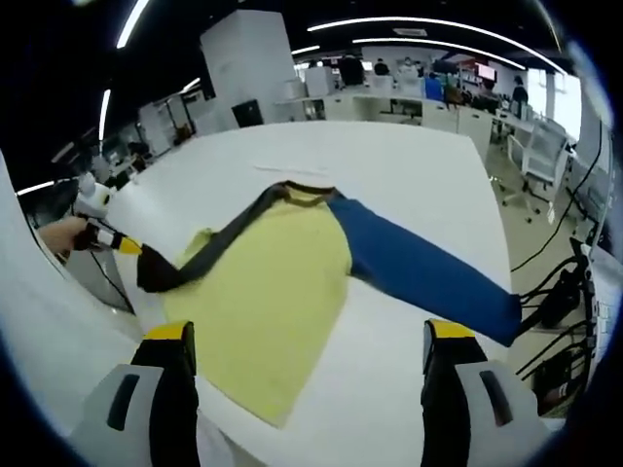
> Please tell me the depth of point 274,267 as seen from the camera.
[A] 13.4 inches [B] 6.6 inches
A
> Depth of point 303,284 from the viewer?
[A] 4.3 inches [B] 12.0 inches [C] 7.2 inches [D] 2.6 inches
B
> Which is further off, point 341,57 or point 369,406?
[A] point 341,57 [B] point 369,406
A
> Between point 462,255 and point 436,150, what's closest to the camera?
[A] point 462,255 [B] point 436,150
A
